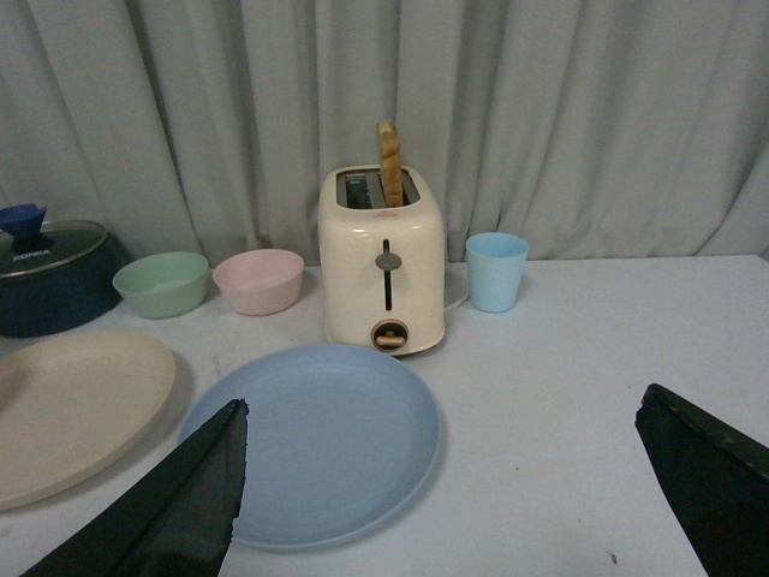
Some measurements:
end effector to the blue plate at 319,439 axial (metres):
0.231
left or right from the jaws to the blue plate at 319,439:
left
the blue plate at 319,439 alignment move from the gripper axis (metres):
left: 0.068 and down: 0.258
